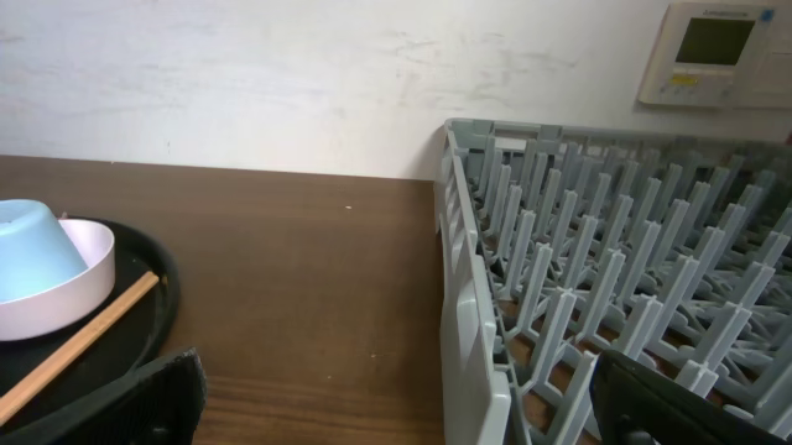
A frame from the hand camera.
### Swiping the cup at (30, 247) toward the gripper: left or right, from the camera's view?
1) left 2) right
2

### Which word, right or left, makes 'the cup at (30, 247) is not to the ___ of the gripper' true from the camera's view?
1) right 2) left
1

